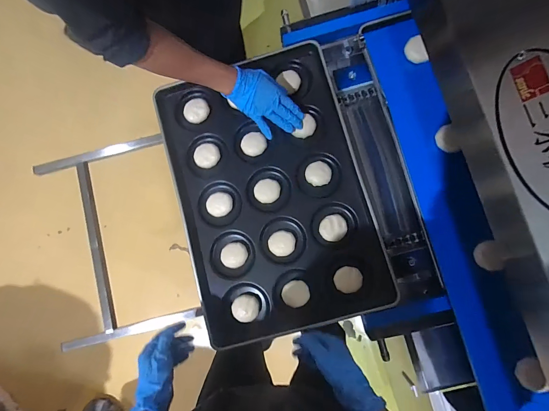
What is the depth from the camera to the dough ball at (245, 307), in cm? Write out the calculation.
Edges: (230, 307), (260, 307)
True size across the view ≈ 6.3 cm
Size in pixels = 260 - 230 = 30 px
Focal length ≈ 300 px
Distance from the camera = focal length * true size / size in pixels = 300 * 6.3 / 30 = 63.0 cm
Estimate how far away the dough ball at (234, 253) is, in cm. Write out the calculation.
Edges: (220, 255), (248, 255)
True size across the view ≈ 6.3 cm
Size in pixels = 248 - 220 = 28 px
Distance from the camera = focal length * true size / size in pixels = 300 * 6.3 / 28 = 67.5 cm
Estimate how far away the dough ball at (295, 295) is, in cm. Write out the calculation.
Edges: (280, 294), (310, 294)
True size across the view ≈ 6.2 cm
Size in pixels = 310 - 280 = 30 px
Distance from the camera = focal length * true size / size in pixels = 300 * 6.2 / 30 = 62.0 cm
